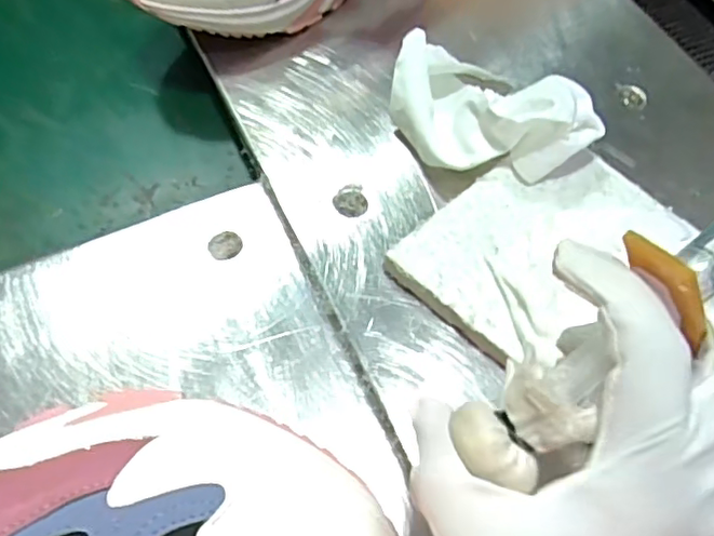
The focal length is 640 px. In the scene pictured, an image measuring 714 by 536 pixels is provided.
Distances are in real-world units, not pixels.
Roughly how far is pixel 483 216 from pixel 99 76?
0.285m

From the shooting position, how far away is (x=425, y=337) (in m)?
0.318

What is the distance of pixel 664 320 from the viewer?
18.5cm

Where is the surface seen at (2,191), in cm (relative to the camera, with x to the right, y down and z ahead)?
(-21.5, -4.6, 40.3)

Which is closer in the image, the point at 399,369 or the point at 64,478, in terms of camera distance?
the point at 64,478

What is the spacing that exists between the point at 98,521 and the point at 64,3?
42.3 cm

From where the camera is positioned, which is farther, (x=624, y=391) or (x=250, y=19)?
(x=250, y=19)

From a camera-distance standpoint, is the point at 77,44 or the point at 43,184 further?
the point at 77,44

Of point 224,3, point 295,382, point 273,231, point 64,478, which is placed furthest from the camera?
point 224,3

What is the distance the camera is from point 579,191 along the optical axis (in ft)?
1.134

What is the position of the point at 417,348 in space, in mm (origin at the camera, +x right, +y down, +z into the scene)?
(30, 40, 316)

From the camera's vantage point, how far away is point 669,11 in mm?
1477

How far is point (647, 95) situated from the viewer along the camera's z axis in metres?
0.400

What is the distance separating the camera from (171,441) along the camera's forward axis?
8.16 inches

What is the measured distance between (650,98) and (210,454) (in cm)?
34.5

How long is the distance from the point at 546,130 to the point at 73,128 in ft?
0.967

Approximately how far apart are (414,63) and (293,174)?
9.3 cm

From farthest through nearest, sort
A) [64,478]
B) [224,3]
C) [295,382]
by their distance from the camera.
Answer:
[224,3] > [295,382] > [64,478]

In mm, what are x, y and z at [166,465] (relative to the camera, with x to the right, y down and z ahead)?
(-59, 61, 202)

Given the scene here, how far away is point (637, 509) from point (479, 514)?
0.045 meters

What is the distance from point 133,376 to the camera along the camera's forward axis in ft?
1.003

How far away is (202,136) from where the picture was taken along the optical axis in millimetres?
426

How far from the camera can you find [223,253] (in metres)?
0.344
